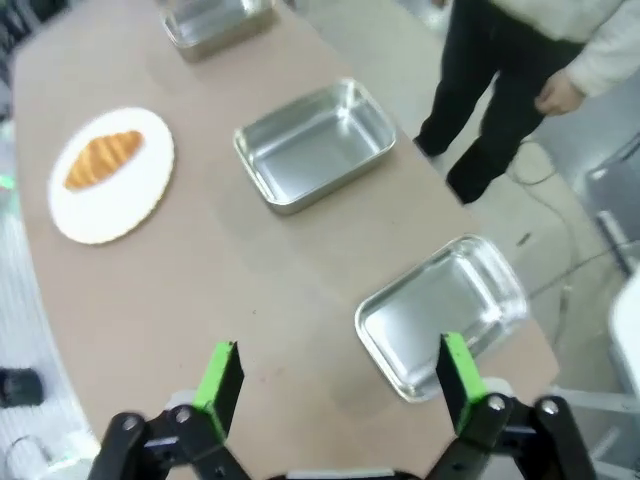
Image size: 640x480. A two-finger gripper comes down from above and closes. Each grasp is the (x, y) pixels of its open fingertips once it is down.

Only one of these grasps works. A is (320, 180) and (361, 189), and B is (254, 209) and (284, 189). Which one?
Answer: B

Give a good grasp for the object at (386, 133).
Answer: [[337, 144], [369, 181]]

